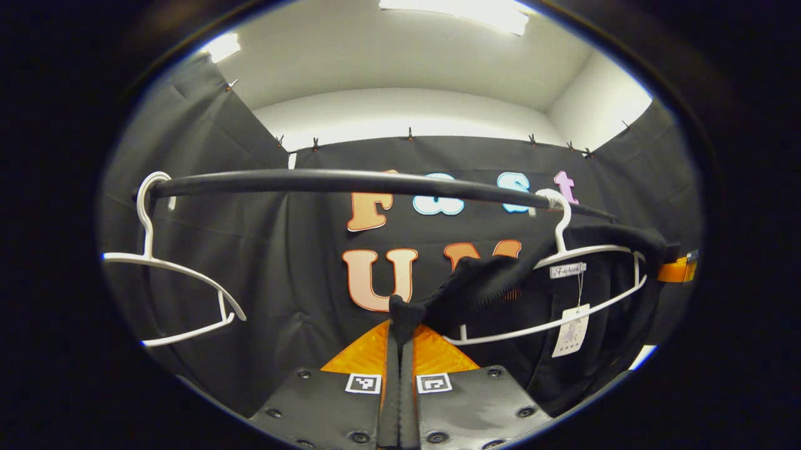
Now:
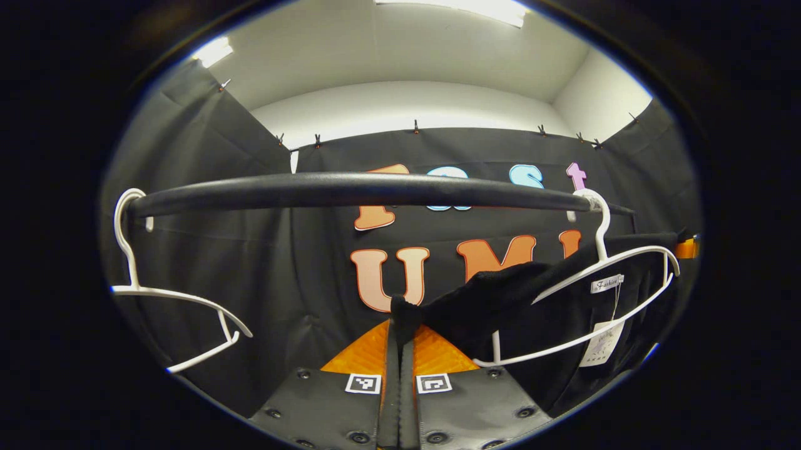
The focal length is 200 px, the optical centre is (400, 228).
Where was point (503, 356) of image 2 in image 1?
[473, 336]
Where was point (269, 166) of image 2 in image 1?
[269, 166]
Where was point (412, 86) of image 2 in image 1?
[410, 94]
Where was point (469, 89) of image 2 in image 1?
[466, 98]
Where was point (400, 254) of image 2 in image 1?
[390, 254]
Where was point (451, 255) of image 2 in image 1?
[438, 257]
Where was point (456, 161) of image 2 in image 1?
[446, 168]
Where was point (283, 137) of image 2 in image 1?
[282, 139]
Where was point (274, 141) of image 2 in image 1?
[274, 143]
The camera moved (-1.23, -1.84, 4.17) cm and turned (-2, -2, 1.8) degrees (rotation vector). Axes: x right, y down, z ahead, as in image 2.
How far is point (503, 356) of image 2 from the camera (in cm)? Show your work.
Match in image 1: (473, 336)
Lens distortion: too large to triangulate
Depth by eye ≈ 14.1 cm
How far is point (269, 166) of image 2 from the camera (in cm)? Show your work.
Match in image 1: (269, 166)
Lens distortion: too large to triangulate
Depth by eye ≈ 79.4 cm
